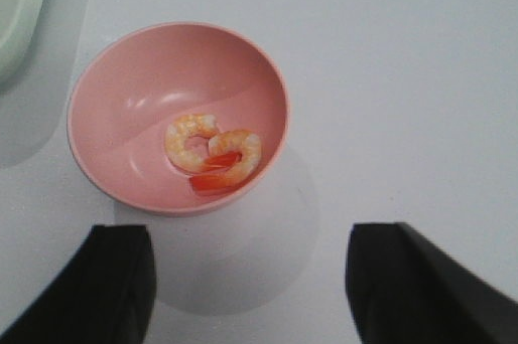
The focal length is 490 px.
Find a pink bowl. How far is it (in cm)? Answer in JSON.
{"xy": [168, 70], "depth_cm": 35.0}
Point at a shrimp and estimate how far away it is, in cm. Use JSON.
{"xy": [240, 141], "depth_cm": 33.6}
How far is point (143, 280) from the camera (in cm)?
10.3
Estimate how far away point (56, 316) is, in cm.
8.3
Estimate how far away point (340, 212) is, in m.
0.335
